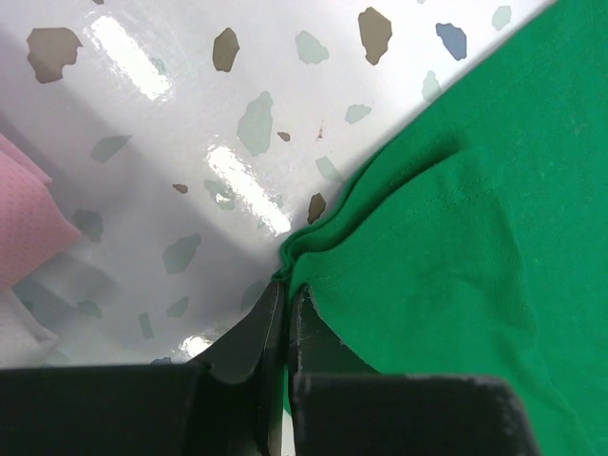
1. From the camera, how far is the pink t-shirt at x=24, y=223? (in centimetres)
7.5
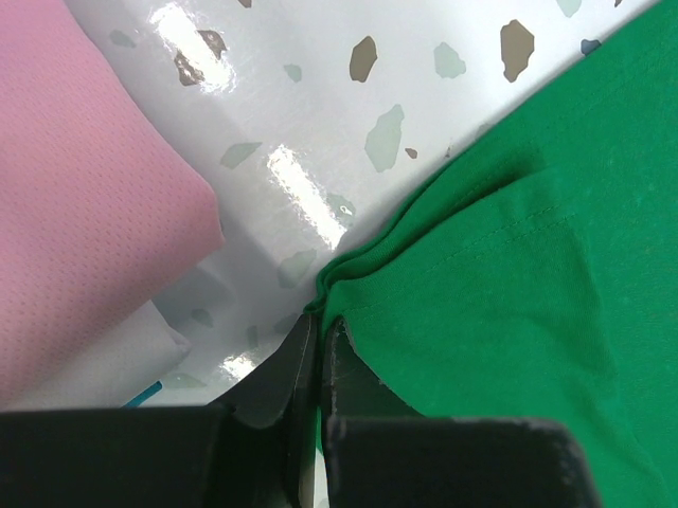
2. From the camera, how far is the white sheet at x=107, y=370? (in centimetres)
9.7
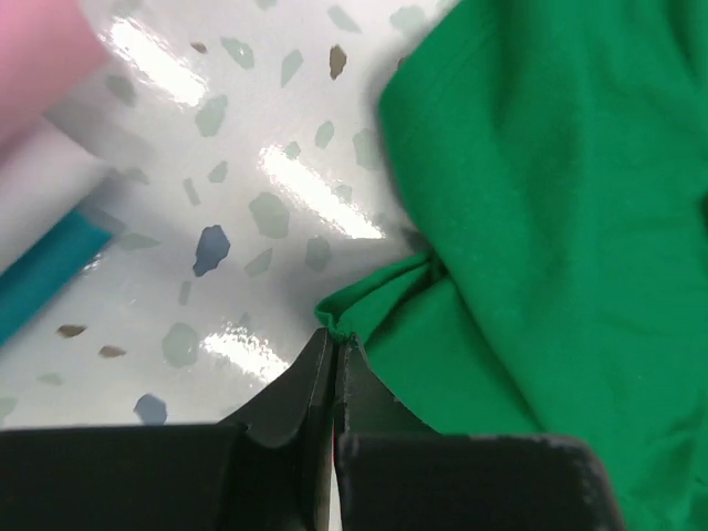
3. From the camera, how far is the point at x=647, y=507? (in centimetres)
28.6
